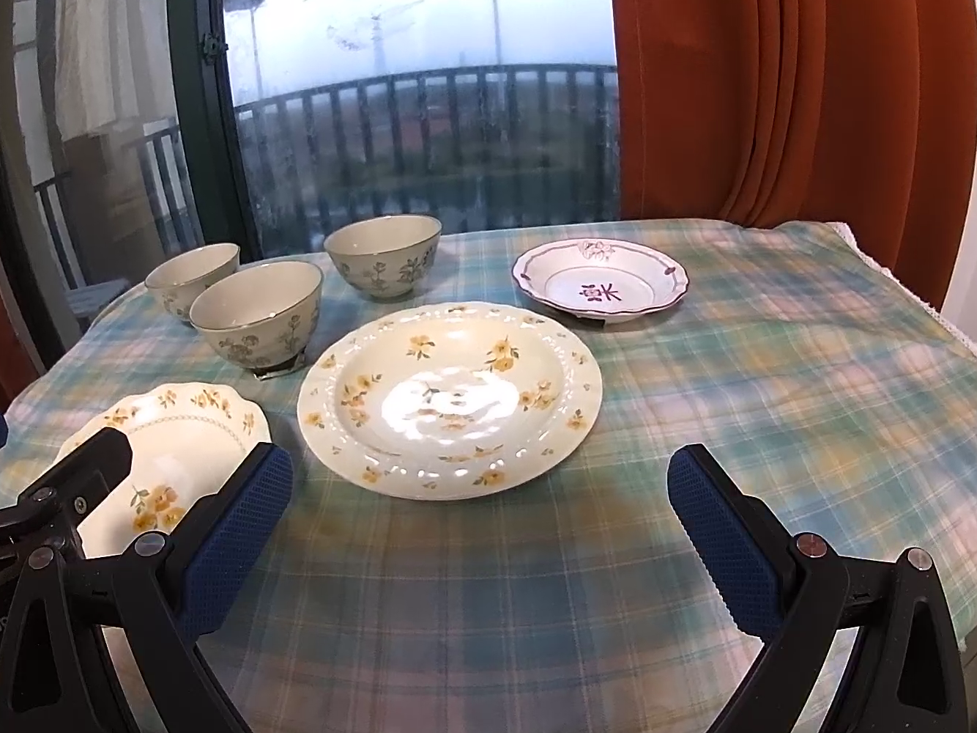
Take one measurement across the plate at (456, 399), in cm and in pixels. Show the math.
Physical size ≈ 19.8 cm
Edge pixels: (297, 416), (601, 387)
Size in the image = √((601 − 297)² + (416 − 387)²) = 305 px
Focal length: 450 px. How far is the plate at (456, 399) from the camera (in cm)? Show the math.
Distance = focal length × physical size / size in the image = 450 × 19.8 / 305 = 29.2 cm
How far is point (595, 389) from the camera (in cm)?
28.2
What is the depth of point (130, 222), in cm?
93.0
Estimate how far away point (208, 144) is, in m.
0.630
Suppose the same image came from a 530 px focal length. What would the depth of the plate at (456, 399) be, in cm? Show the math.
Distance = focal length × physical size / size in the image = 530 × 19.8 / 305 = 34.4 cm
